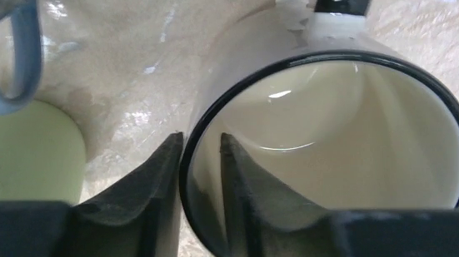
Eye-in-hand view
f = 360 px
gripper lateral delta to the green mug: left by 7.7 cm
